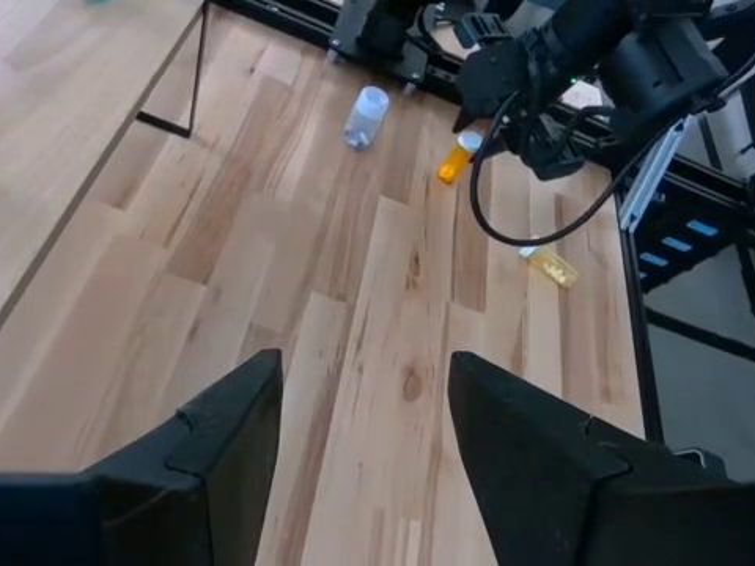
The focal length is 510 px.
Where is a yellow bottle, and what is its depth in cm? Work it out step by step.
Position in the image: (453, 158)
Opposite edges: (443, 182), (474, 133)
Apparent size = sqrt((474 - 443)**2 + (182 - 133)**2) = 58 px
Real size ~ 6.7 cm
Depth = focal length * real size / apparent size = 510 * 6.7 / 58 = 58.9 cm
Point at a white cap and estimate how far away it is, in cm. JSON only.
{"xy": [373, 99], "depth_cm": 53.3}
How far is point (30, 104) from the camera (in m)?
0.297
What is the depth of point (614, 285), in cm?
59.6
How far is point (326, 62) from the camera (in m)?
0.636
